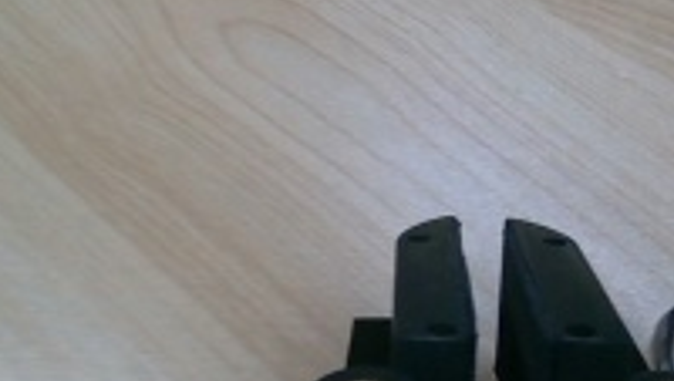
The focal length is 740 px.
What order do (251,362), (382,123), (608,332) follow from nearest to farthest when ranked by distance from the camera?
(608,332) → (251,362) → (382,123)

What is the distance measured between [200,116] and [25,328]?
0.163 feet

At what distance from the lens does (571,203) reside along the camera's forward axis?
0.126m

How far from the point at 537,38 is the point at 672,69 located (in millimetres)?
27

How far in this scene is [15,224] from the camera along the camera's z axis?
141 mm

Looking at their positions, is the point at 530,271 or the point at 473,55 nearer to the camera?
the point at 530,271

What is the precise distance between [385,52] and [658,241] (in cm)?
6.5

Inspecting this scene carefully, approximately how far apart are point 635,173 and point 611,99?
17 mm

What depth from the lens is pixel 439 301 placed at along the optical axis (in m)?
0.078

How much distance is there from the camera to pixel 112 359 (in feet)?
0.405

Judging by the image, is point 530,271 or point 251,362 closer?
point 530,271

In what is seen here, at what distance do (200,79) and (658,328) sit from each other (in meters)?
0.099

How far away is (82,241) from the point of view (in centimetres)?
13.7

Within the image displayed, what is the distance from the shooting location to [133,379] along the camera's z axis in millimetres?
121

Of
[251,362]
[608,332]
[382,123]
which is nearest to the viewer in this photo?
[608,332]

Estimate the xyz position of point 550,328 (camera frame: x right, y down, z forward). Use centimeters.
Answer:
(2.2, 1.4, 7.2)

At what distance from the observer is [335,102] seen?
145mm

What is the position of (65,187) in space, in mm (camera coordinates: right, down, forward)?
(-50, 0, 143)

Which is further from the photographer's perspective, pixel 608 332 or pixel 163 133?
pixel 163 133

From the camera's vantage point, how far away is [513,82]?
0.141 metres

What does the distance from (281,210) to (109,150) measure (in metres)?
0.037

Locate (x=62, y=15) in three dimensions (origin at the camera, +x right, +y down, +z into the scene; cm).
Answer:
(-5.8, -3.7, 16.8)

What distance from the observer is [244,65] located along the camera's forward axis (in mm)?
153
